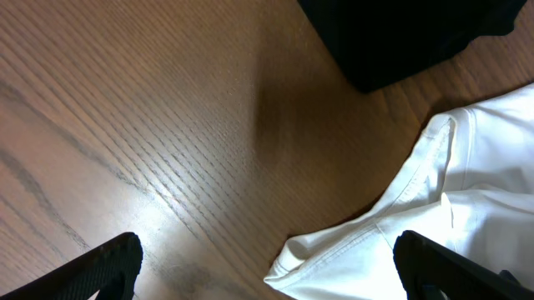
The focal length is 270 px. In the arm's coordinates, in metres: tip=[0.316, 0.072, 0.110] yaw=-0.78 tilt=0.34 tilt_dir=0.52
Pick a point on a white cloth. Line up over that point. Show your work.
White cloth: pixel (459, 196)
Where the gripper would land: (253, 173)
Offset right in the picture ≈ 0.166 m
Offset up in the picture ≈ -0.017 m
Picture right, in the arm's axes = (cos(yaw), sin(yaw)) = (cos(-0.78), sin(-0.78)) = (0.711, -0.703)
Picture up, in the arm's axes = (-sin(yaw), cos(yaw)) = (0.703, 0.711)
Move = offset right × picture right + offset up × picture up = 0.166 × (0.711, -0.703) + (-0.017) × (0.703, 0.711) = (0.106, -0.129) m
New position = tip + move = (0.316, 0.072) + (0.106, -0.129) = (0.422, -0.057) m
Length of the move = √(0.106² + (-0.129)²) = 0.167 m
Lined up before moving (within 0.02 m)? 0.167 ≥ 0.02, so no
